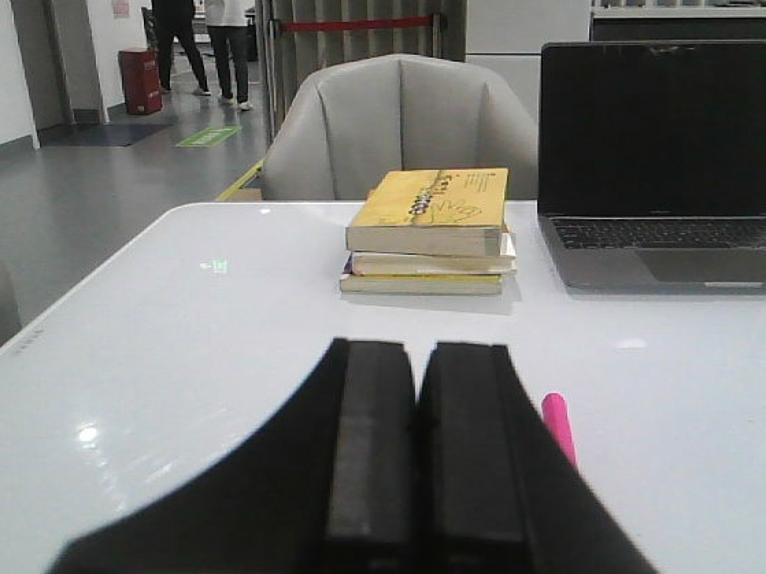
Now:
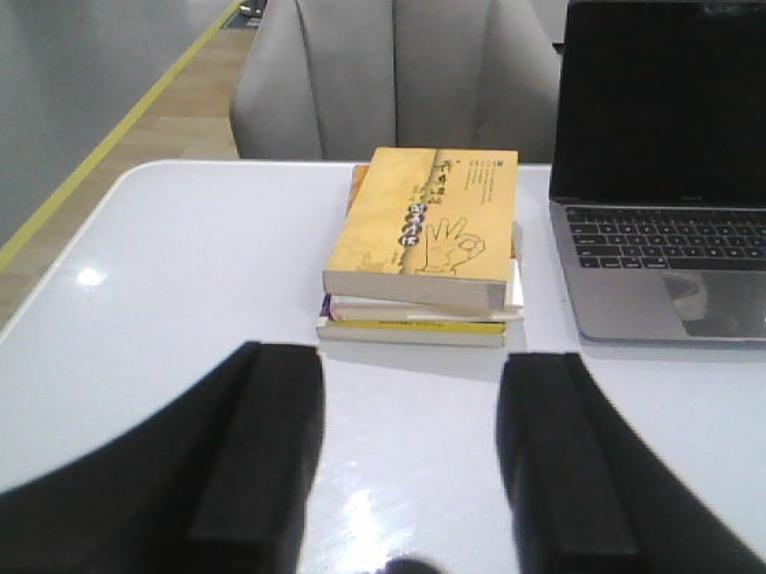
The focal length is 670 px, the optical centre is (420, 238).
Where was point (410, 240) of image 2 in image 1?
[418, 211]
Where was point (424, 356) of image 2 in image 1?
[432, 301]
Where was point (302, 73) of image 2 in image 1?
[322, 152]
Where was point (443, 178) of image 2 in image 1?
[445, 183]
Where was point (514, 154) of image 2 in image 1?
[504, 170]
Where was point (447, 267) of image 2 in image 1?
[450, 221]
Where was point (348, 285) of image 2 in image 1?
[367, 240]
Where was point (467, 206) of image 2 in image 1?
[466, 194]
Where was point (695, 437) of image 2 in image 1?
[667, 339]
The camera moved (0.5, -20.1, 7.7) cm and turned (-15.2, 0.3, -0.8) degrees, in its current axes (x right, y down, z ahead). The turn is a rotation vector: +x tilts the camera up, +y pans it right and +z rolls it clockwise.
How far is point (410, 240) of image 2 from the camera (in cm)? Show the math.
Same point in image 1: (418, 211)
Lens distortion: small
Corrected for the turn = (418, 211) rotated by (15.2, -0.3, 0.8) degrees = (416, 27)
Shift in y = 27 - 240 = -213 px
Pixels from centre = 27 - 238 = -211 px
Depth = (focal length * move down - pixels from centre * move ahead) / shift = (670 * (-20.1) - (-211) * 7.7) / (-213) = (-13467 - (-1624.7)) / (-213) = -11842.3 / (-213) = 55.6 cm
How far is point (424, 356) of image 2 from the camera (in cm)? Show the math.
Same point in image 1: (432, 301)
Lens distortion: small
Corrected for the turn = (432, 301) rotated by (15.2, -0.3, 0.8) degrees = (429, 122)
Shift in y = 122 - 356 = -234 px
Pixels from centre = 122 - 238 = -116 px
Depth = (focal length * move down - pixels from centre * move ahead) / shift = (670 * (-20.1) - (-116) * 7.7) / (-234) = (-13467 - (-893.2)) / (-234) = -12573.8 / (-234) = 53.7 cm
